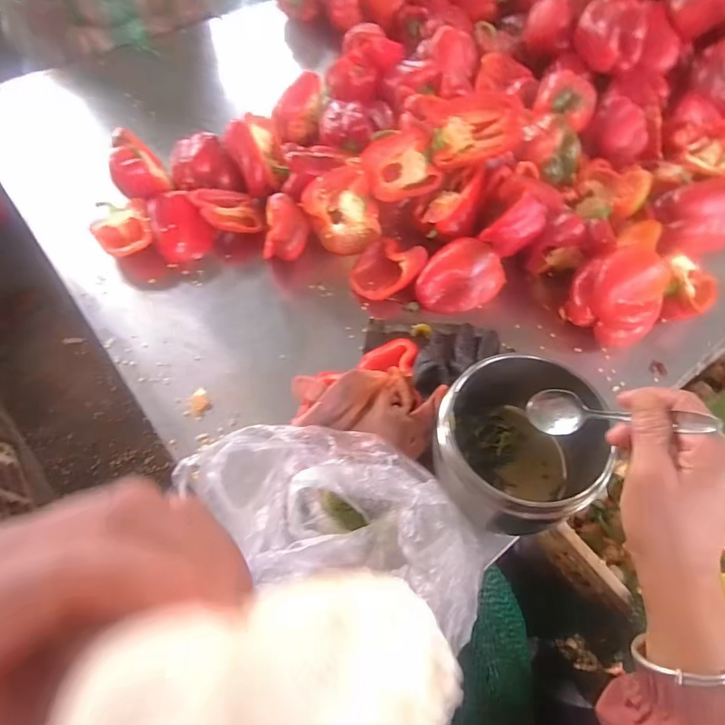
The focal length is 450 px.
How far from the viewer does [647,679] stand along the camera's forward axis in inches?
10.37

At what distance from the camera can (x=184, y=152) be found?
71.8 cm

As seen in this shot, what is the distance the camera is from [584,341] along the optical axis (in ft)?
1.902

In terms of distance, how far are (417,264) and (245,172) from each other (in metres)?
0.292

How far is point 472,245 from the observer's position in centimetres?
58.2

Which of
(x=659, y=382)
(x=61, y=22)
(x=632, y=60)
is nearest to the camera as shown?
(x=659, y=382)

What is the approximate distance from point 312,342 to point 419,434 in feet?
0.676

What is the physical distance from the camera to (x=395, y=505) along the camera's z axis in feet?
1.209

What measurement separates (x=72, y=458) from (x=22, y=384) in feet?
0.940

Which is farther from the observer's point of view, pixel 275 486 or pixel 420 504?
pixel 275 486

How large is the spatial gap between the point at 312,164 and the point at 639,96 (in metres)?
0.567

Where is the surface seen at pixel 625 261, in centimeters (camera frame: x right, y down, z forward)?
(30.8, -11.6, 50.8)

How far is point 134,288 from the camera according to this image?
0.637m

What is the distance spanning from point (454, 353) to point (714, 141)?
614 mm

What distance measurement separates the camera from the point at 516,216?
56.2cm

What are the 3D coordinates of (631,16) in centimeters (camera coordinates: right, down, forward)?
(42.4, -53.8, 70.4)

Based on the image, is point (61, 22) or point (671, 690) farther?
point (61, 22)

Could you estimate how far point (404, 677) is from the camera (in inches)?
4.79

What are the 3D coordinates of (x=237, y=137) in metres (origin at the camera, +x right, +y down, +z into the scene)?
(-0.177, -0.320, 0.679)

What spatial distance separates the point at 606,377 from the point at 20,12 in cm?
124.7

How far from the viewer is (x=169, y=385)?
55.4 cm

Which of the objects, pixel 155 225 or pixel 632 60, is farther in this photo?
pixel 632 60

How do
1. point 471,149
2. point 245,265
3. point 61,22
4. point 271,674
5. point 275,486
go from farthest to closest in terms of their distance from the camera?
point 61,22
point 245,265
point 471,149
point 275,486
point 271,674
